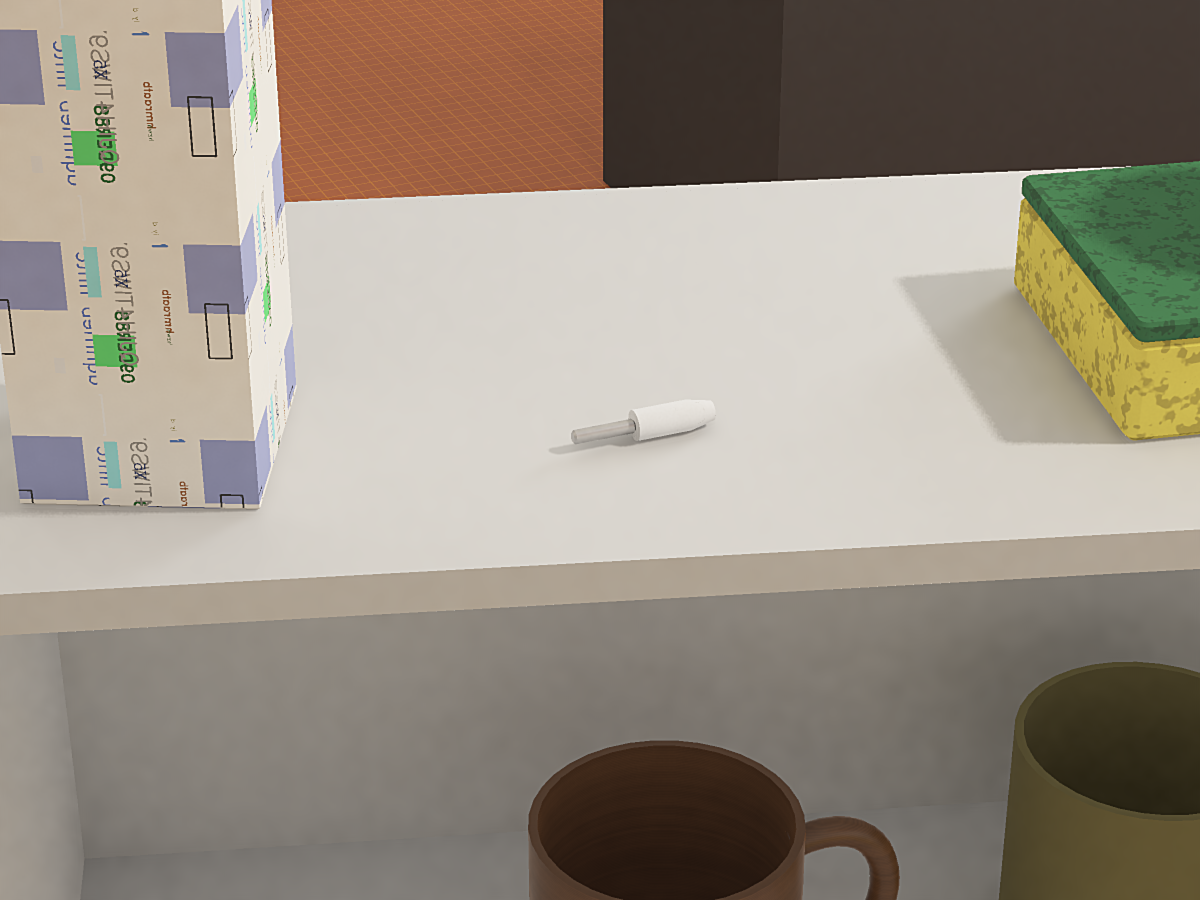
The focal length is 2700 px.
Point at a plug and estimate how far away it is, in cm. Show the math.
Pixel: (652, 421)
Edges: (571, 437), (714, 409)
Apparent size = √((714 - 571)² + (437 - 409)²) = 146 px
True size ≈ 4.1 cm
Distance = focal length × true size / apparent size = 2700 × 4.1 / 146 = 75.8 cm
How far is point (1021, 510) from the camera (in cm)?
70.6
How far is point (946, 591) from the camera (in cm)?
97.1
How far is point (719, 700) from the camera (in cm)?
98.5
